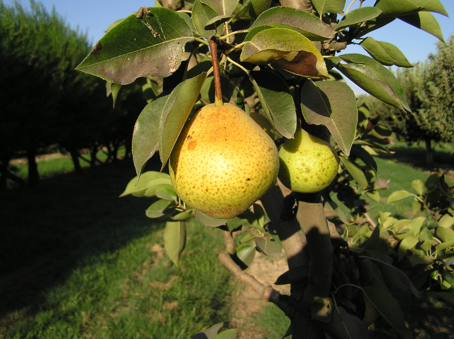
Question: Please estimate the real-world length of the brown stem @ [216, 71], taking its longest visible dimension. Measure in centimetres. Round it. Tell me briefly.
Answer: It measures roughly 5 centimeters.

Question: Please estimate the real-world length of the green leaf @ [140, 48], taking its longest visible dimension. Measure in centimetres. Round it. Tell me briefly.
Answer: It measures roughly 8 centimeters.

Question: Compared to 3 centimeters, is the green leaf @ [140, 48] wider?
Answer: yes

